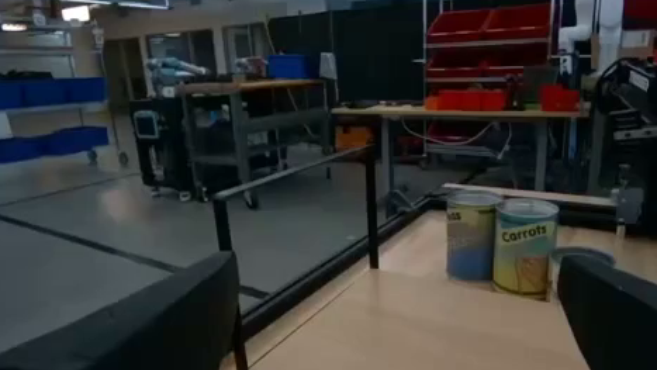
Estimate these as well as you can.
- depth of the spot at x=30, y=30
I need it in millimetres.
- 4754 millimetres
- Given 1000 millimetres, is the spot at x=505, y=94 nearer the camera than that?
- No
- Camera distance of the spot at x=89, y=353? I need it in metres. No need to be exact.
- 0.06 metres
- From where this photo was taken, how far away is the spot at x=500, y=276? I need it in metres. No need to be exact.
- 0.50 metres
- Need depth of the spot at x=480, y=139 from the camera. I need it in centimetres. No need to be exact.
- 328 centimetres
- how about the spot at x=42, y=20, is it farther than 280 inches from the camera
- No
